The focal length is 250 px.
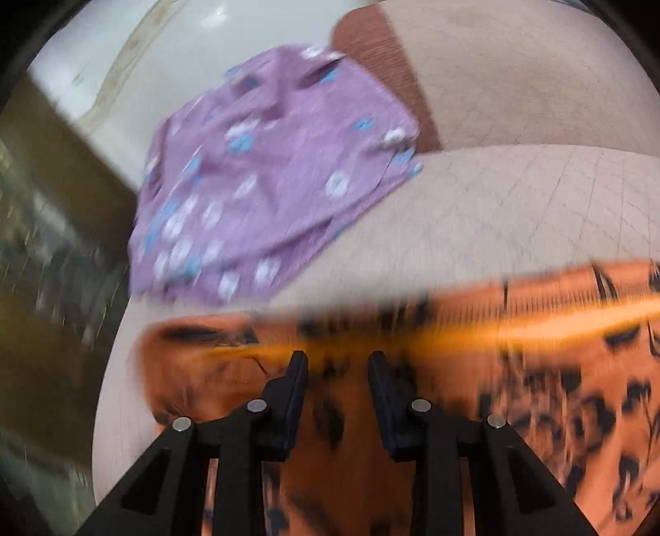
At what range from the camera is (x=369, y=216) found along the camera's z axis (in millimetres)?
216

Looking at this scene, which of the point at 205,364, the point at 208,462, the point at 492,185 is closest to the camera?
the point at 208,462

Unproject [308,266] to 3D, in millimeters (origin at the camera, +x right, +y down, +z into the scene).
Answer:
(-22, -19, 214)

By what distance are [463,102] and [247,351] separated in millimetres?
301

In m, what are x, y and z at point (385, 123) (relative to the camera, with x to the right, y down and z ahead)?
(0.051, -0.167, 0.213)

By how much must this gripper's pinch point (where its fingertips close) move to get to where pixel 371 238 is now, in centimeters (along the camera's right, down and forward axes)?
(2.8, -7.7, 7.2)

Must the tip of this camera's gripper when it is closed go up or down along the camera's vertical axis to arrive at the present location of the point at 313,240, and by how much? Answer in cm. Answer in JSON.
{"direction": "up", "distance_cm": 7.9}

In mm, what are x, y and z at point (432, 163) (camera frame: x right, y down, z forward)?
(100, -129, 223)

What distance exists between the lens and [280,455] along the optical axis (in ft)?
0.21

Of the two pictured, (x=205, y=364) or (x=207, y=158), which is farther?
(x=207, y=158)

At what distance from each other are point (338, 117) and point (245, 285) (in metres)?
0.20

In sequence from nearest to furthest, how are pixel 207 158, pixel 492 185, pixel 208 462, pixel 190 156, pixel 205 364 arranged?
1. pixel 208 462
2. pixel 205 364
3. pixel 492 185
4. pixel 207 158
5. pixel 190 156

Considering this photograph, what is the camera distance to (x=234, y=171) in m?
0.22

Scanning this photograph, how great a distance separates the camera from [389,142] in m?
0.21

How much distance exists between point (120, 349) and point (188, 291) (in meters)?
0.30

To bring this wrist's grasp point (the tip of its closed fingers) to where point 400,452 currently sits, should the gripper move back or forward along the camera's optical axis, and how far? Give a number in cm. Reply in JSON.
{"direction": "back", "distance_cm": 6.5}

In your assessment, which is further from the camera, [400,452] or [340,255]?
[340,255]

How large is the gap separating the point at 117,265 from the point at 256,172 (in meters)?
0.80

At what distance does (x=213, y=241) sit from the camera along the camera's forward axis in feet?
0.71

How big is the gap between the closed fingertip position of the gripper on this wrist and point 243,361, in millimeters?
55

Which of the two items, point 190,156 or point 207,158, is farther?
point 190,156

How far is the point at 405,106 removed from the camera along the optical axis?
210 mm

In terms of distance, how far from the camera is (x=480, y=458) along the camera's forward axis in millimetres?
57

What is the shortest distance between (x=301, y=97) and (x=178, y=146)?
0.26 metres

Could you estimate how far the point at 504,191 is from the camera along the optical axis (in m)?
0.17

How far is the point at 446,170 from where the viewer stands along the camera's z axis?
0.683 ft

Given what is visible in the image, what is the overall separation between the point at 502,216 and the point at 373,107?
16.9 centimetres
